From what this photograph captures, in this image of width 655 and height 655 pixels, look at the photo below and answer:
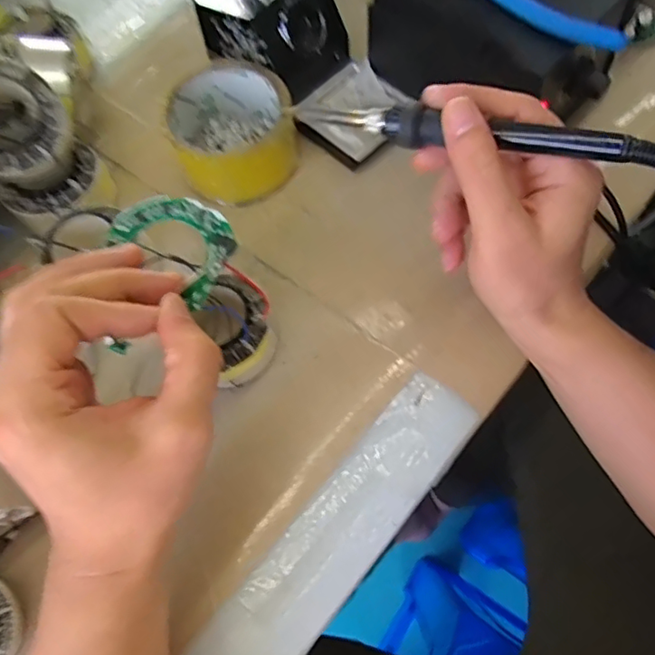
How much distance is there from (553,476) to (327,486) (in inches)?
11.91

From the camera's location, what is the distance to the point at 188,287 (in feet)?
0.890

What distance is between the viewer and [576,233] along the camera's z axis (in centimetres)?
26.7

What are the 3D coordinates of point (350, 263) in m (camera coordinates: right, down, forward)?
(0.016, -0.043, 0.377)

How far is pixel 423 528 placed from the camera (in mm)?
844

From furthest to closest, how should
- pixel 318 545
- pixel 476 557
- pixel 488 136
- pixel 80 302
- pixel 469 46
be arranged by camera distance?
pixel 476 557 > pixel 469 46 > pixel 318 545 > pixel 488 136 > pixel 80 302

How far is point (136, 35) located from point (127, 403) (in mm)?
375

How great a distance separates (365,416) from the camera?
33.9 centimetres

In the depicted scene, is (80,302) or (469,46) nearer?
(80,302)

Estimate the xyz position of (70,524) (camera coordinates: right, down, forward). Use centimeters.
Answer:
(-10.4, 8.0, 23.1)

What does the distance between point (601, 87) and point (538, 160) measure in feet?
0.450

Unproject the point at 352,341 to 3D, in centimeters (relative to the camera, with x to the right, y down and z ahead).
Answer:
(1.7, 0.9, 36.0)

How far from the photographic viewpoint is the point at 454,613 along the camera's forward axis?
608mm

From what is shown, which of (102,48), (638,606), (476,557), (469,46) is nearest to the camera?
(469,46)

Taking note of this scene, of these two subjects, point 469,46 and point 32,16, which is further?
point 32,16

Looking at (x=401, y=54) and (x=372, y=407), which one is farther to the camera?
(x=401, y=54)

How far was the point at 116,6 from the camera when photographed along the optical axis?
0.508 metres

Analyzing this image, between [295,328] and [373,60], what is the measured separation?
0.211 meters

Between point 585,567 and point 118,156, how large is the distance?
0.519m

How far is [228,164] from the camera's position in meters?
0.380

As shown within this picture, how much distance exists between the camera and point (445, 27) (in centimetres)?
36.1

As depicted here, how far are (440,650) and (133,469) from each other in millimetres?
493

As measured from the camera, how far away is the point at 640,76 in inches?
16.89
